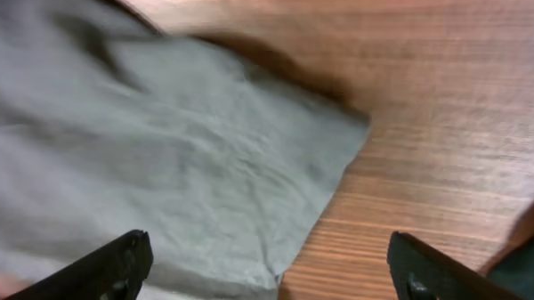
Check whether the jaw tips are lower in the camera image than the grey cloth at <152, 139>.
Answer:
Yes
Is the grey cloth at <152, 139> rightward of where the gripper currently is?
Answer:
No
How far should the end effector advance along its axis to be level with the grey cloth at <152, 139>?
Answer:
8.8 cm
